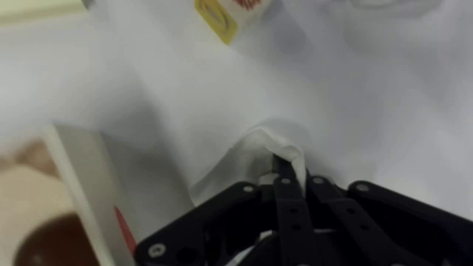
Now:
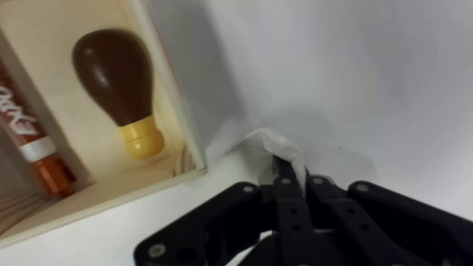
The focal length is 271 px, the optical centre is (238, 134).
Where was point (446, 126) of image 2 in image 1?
hidden
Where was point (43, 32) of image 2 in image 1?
out of view
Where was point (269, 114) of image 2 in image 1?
hidden
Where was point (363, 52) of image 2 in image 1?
[342, 162]
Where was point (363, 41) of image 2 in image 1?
[340, 152]
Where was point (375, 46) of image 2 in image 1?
[353, 153]
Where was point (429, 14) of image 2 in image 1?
[396, 112]
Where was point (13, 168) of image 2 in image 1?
out of view
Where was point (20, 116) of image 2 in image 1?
out of view
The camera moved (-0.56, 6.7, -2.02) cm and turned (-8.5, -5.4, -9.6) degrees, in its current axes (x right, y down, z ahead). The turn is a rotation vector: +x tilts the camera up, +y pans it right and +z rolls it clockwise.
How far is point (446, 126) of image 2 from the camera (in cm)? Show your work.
Same point in image 1: hidden, so can't triangulate
Depth by eye ≈ 22.1 cm
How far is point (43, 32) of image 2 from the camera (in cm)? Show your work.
Same point in image 1: out of view, so can't triangulate
Depth by eye ≈ 17.3 cm
